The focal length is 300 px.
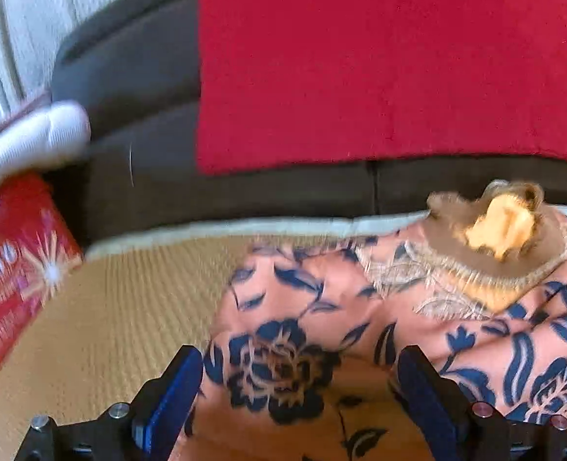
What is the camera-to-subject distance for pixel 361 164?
0.355 meters

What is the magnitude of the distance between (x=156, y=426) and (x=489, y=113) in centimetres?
43.3

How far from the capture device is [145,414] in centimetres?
6.6

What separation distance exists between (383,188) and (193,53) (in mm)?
359

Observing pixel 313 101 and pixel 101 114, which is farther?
pixel 101 114

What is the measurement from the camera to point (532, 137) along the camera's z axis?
0.285 meters

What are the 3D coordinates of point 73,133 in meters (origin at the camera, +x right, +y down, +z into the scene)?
(-0.322, -0.159, 0.362)

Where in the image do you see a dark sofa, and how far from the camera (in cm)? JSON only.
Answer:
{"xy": [143, 167], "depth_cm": 40.8}

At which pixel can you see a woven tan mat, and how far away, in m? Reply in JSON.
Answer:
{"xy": [114, 324], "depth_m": 0.246}

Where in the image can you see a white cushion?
(7,148)

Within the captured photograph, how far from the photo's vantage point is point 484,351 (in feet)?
0.472

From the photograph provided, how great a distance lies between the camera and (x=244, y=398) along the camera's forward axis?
157mm

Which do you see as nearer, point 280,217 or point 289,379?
point 289,379

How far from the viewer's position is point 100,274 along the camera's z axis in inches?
13.98

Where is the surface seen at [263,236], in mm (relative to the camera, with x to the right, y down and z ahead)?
(-22, 7, 340)

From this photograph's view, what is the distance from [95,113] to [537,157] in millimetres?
737

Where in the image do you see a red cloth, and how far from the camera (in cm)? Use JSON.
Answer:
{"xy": [397, 55], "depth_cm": 32.1}

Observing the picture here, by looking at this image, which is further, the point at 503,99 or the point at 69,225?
the point at 69,225

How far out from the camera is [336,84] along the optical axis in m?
0.345

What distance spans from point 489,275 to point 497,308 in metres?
0.033

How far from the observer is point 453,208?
0.267 meters
